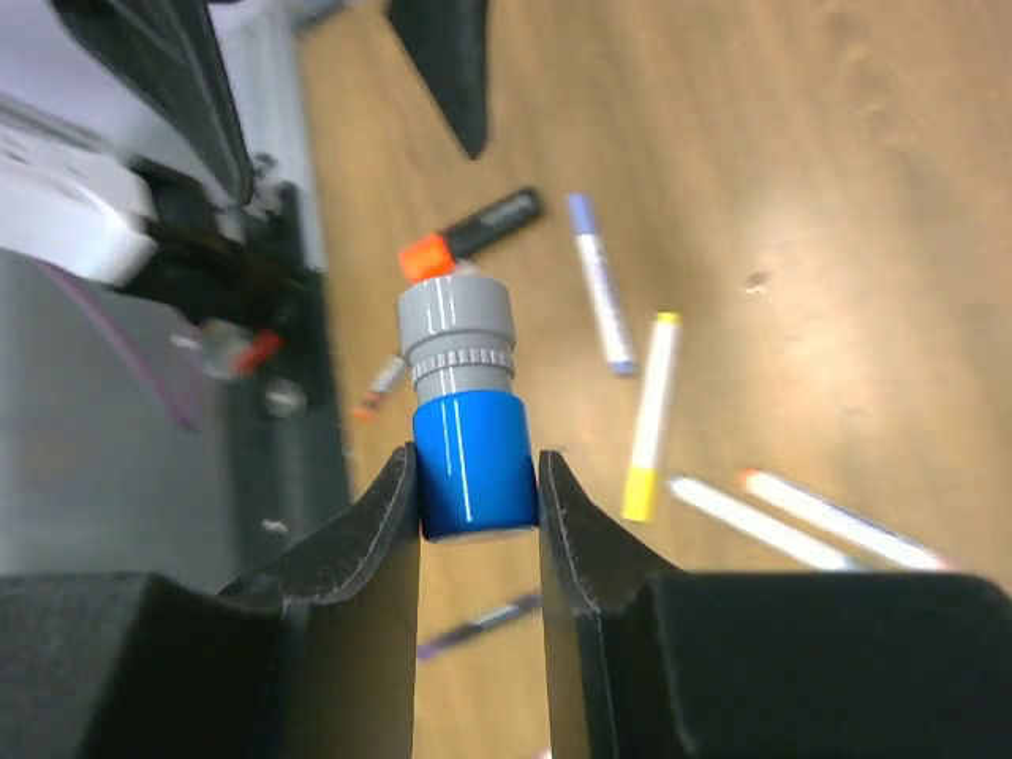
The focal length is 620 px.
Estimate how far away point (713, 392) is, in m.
0.355
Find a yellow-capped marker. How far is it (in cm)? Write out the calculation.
Pixel: (661, 362)
Opposite edges: (635, 519), (671, 312)
Span in the image = √((671 - 635)² + (519 - 312)²) = 210 px
Real span ≈ 12.3 cm
Depth = focal length × real span / span in the image = 620 × 12.3 / 210 = 36.3 cm
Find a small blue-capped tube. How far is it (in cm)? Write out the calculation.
Pixel: (454, 317)
Opposite edges: (450, 274), (482, 534)
Span in the image = √((482 - 450)² + (534 - 274)²) = 262 px
Real span ≈ 5.9 cm
Depth = focal length × real span / span in the image = 620 × 5.9 / 262 = 14.0 cm
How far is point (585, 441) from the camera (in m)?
0.385
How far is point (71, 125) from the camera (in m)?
0.652
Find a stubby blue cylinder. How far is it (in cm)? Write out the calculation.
Pixel: (472, 441)
Opposite edges: (464, 392), (482, 531)
Span in the image = √((482 - 464)² + (531 - 392)²) = 140 px
Real span ≈ 3.0 cm
Depth = focal length × real span / span in the image = 620 × 3.0 / 140 = 13.3 cm
